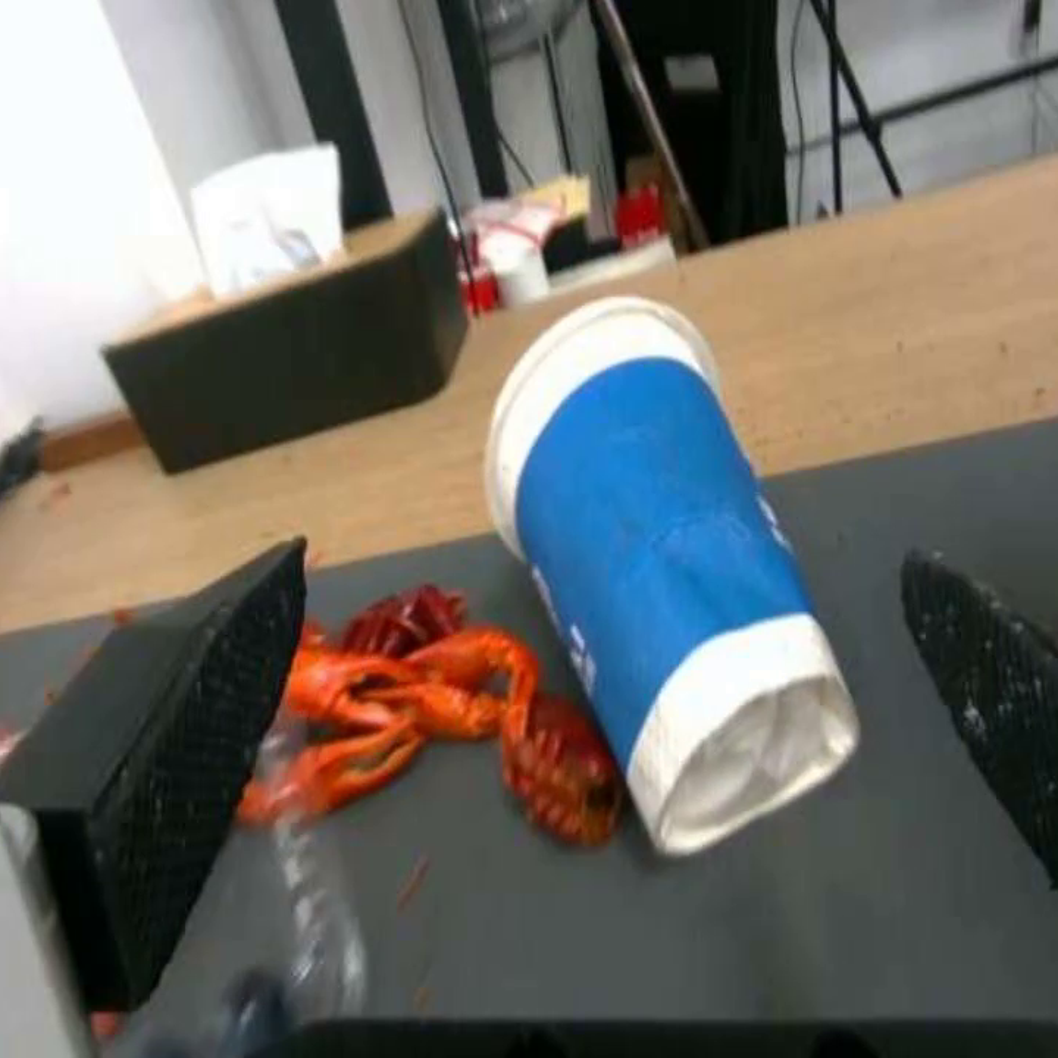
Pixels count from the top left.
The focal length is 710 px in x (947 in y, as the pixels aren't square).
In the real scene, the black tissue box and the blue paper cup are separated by 0.35 metres, point to point.
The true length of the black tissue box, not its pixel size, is 0.24 metres.
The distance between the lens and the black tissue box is 0.47 metres.
